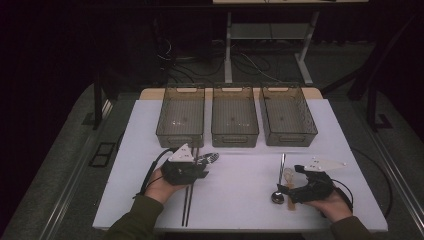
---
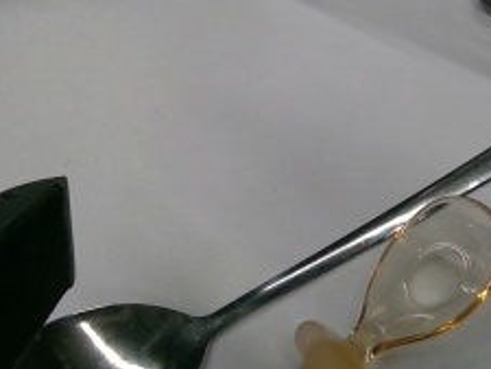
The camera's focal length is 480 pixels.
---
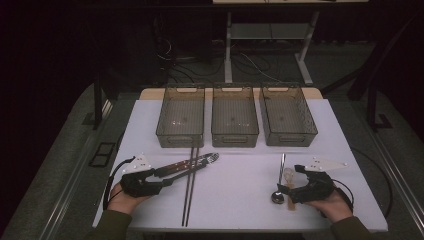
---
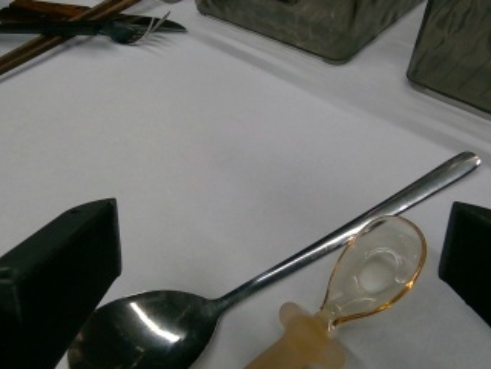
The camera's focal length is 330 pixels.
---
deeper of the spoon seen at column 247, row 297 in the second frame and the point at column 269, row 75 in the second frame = The point at column 269, row 75 in the second frame
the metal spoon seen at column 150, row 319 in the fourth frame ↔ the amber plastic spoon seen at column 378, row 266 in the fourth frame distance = 8.7 centimetres
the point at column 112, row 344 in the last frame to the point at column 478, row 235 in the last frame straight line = 11.1 centimetres
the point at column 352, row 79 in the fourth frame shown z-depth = 20.3 centimetres
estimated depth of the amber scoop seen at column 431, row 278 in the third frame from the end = 12.6 centimetres
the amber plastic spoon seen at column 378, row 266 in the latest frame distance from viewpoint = 12.8 centimetres
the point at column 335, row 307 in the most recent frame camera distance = 12.1 centimetres
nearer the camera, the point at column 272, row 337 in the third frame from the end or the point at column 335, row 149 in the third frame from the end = The point at column 272, row 337 in the third frame from the end
